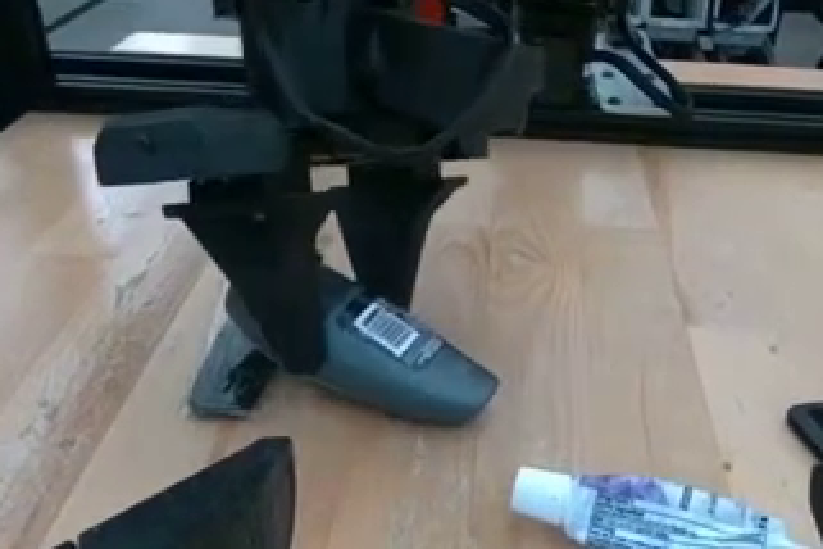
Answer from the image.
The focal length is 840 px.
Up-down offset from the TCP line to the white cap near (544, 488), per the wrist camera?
Down 9.0 cm.
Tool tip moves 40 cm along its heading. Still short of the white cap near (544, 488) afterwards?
No.
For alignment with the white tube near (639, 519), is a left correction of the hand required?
No.
